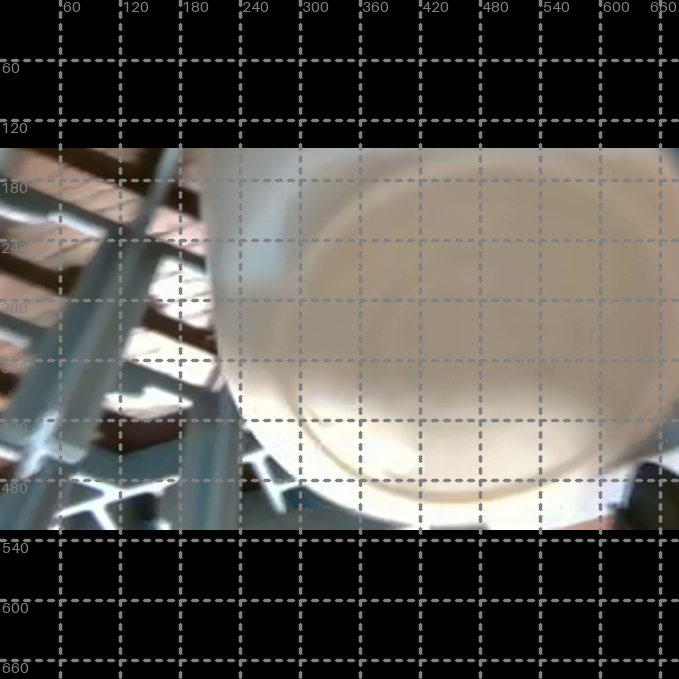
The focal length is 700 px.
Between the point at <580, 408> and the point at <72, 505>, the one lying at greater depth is the point at <72, 505>.
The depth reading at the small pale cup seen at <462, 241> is 8.5 cm.
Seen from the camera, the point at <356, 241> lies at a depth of 8.3 cm.
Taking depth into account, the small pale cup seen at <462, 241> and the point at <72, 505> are 16.5 cm apart.
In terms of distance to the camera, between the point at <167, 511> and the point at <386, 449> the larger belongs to the point at <167, 511>.
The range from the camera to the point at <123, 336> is 13.6 cm.
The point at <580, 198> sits 8.4 cm from the camera.
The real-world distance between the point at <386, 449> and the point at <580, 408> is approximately 2.6 cm.
